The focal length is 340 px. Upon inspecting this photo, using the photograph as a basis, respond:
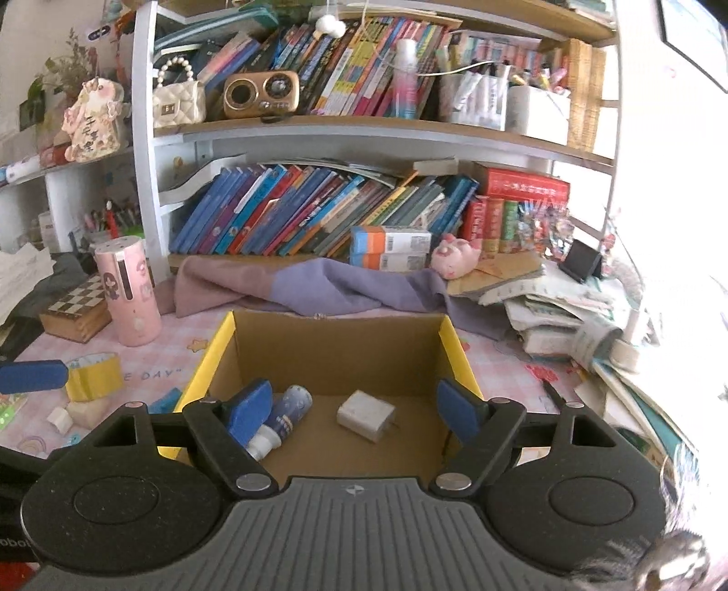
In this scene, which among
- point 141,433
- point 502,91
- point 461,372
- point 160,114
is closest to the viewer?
point 141,433

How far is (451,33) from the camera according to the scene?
474 millimetres

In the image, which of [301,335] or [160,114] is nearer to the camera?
[301,335]

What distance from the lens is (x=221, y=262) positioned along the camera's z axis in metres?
0.580

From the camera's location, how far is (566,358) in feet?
1.463

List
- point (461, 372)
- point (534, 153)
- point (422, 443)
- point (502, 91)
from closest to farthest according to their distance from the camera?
point (461, 372) < point (422, 443) < point (502, 91) < point (534, 153)

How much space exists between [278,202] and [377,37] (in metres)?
0.380

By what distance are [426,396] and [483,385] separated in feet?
0.297

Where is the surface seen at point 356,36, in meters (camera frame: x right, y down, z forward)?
(0.008, -0.489, 0.483)

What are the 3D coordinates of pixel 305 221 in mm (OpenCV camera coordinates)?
(-92, -161, 657)

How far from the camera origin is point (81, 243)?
73.5cm

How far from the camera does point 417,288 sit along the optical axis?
600 mm

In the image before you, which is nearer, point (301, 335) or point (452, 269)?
point (301, 335)

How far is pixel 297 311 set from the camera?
1.831ft

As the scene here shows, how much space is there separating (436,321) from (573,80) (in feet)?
1.909

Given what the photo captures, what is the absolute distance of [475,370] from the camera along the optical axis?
0.450 m

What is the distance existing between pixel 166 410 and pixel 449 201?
59.7cm

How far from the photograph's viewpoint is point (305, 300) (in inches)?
21.87

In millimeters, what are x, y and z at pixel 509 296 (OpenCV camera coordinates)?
(245, -11, 493)

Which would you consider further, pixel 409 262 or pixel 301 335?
pixel 409 262

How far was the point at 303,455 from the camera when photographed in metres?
0.319

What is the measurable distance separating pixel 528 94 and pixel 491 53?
0.497 ft

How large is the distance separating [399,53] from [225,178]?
412 mm
